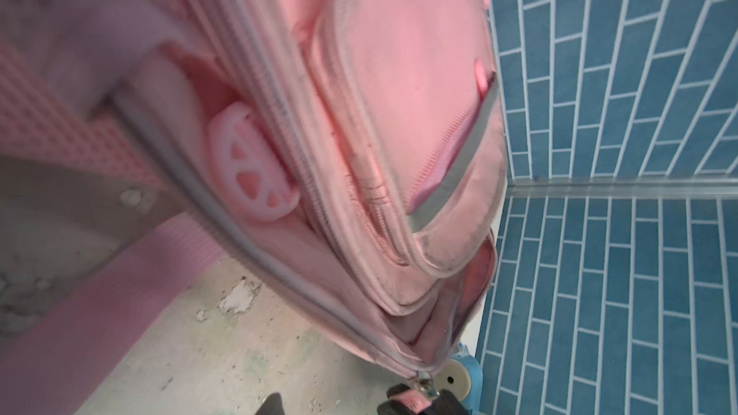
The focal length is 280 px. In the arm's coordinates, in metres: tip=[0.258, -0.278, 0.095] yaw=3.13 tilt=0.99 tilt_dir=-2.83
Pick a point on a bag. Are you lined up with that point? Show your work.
Bag: pixel (297, 91)
Going straight down, the gripper lands at: (218, 331)
Offset right in the image ≈ 0.000 m
Offset up in the image ≈ 0.094 m
Image right, in the arm's axes = (cos(yaw), sin(yaw)) = (cos(3.13), sin(3.13)) = (-1.000, 0.012)
Image up, in the arm's axes = (-sin(yaw), cos(yaw)) = (-0.012, -1.000)
Move = offset right × image right + offset up × image up = 0.000 × (-1.000, 0.012) + 0.094 × (-0.012, -1.000) = (-0.001, -0.094) m
New position = tip + move = (0.258, -0.278) + (-0.001, -0.094) = (0.257, -0.372) m
Length of the move = √((-0.001)² + (-0.094)²) = 0.094 m
Lined up (within 0.02 m)? 0.094 ≥ 0.02, so no
